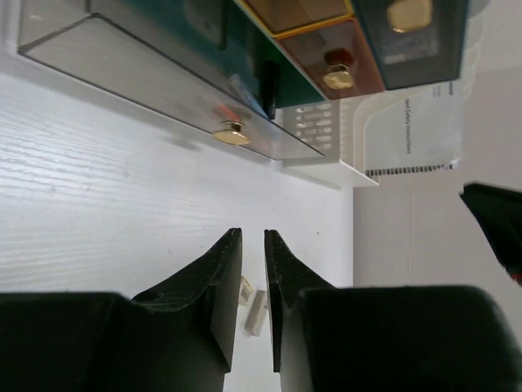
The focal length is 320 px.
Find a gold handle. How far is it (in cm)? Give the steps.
Location: (409, 15)
Endpoints: (387, 16), (431, 16)
Size in the image = 431 - 387 = 44 px
Actual size: about 3.1 cm
Distance from the camera = focal length * actual size / size in the image = 320 * 3.1 / 44 = 22.5 cm
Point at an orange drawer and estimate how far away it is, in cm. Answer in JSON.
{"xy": [332, 53], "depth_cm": 30.7}
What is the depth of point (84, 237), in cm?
21.7
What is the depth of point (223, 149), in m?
0.359
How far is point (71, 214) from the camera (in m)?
0.210
